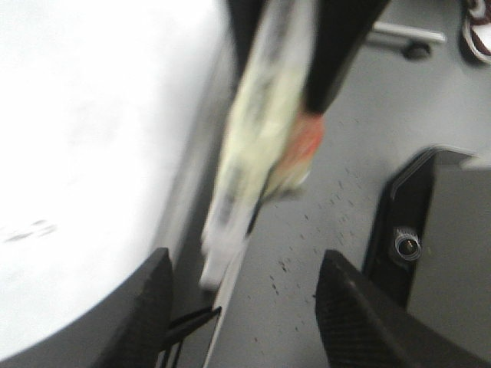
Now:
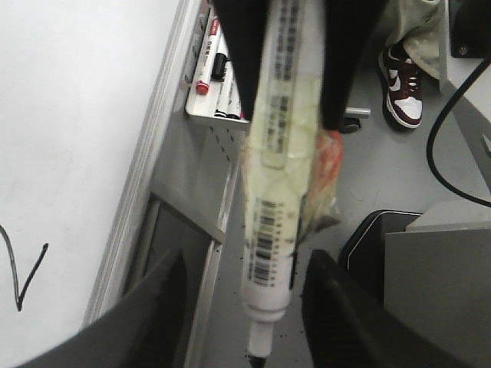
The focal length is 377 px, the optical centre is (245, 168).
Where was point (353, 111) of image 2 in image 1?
[425, 36]
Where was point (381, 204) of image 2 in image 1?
[438, 139]
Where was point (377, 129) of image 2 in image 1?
[448, 59]
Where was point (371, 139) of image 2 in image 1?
[440, 70]
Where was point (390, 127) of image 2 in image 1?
[463, 58]
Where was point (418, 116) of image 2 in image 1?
out of view
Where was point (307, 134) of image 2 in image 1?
moved
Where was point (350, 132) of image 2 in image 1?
[418, 61]
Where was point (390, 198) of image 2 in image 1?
[449, 135]
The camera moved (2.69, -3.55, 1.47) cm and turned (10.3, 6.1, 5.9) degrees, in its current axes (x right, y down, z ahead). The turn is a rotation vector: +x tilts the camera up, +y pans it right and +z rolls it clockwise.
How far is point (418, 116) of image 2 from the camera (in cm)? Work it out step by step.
In image 1: out of view, so can't triangulate
Estimated depth ≈ 113.3 cm
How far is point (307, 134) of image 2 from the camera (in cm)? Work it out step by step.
In image 1: it moved, so can't triangulate
Estimated depth ≈ 8.7 cm
